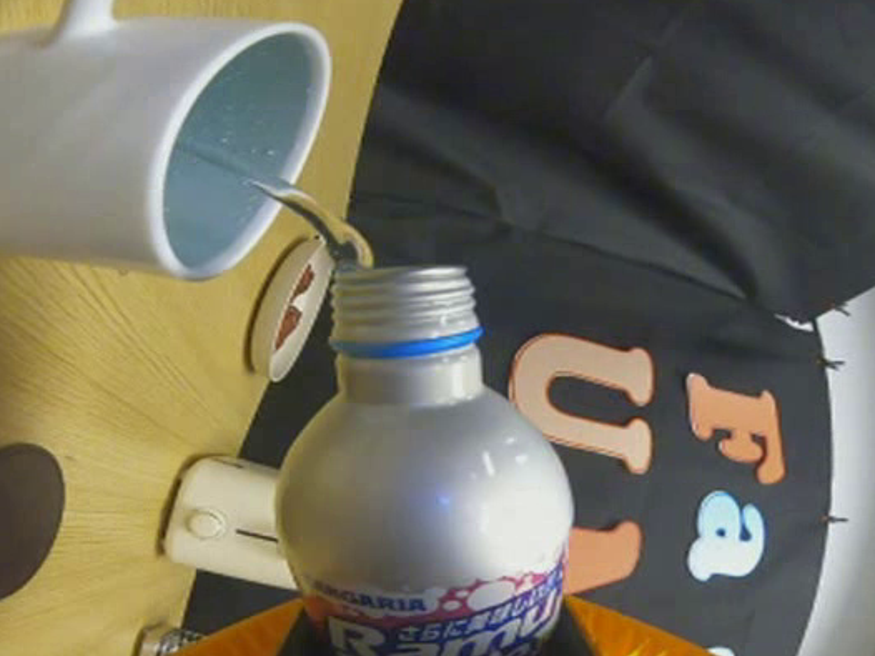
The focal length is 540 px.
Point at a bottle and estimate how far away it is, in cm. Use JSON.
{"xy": [420, 483], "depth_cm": 9.5}
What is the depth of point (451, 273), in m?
0.097
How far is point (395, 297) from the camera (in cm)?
9.4
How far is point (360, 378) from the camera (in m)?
0.101
